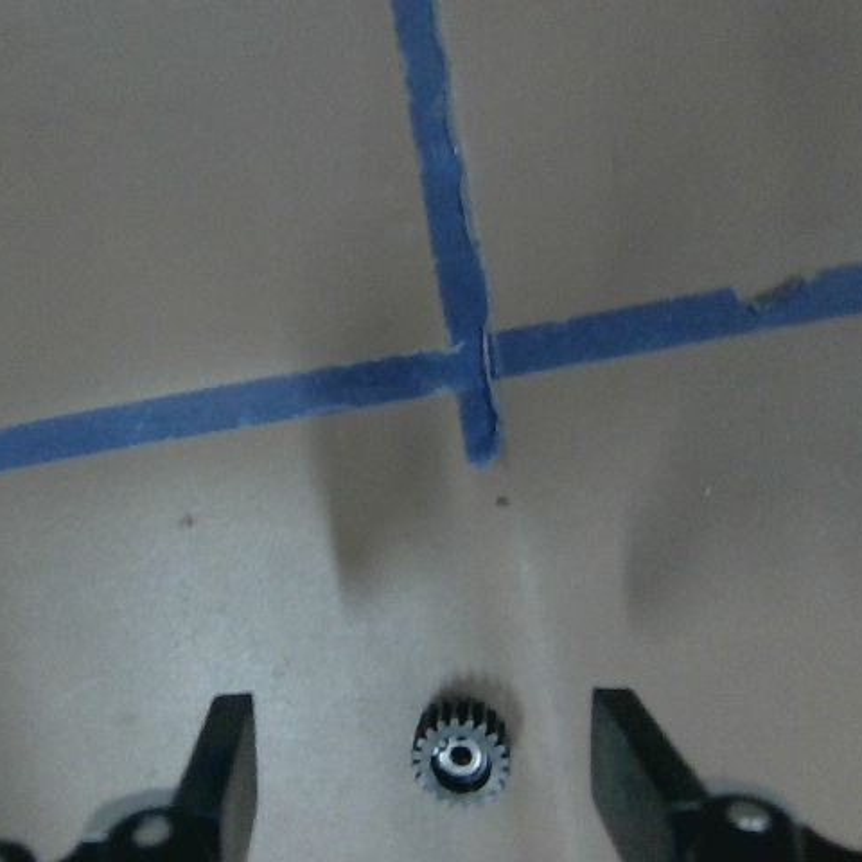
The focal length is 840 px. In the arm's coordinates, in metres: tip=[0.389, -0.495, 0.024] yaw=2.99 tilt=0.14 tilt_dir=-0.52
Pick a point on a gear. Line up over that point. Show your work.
Gear: at (460, 753)
Where the gripper would land: (429, 672)
Offset right in the picture ≈ 0.007 m
Offset up in the picture ≈ -0.017 m
Picture right, in the arm's axes = (cos(yaw), sin(yaw)) = (cos(2.99), sin(2.99)) = (-0.989, 0.151)
Picture up, in the arm's axes = (-sin(yaw), cos(yaw)) = (-0.151, -0.989)
Move = offset right × picture right + offset up × picture up = 0.007 × (-0.989, 0.151) + (-0.017) × (-0.151, -0.989) = (-0.004, 0.018) m
Target = tip + move = (0.389, -0.495) + (-0.004, 0.018) = (0.385, -0.477) m
Length of the move = √((-0.004)² + 0.018²) = 0.018 m
Lined up before moving (within 0.02 m)? 0.018 < 0.02, so yes
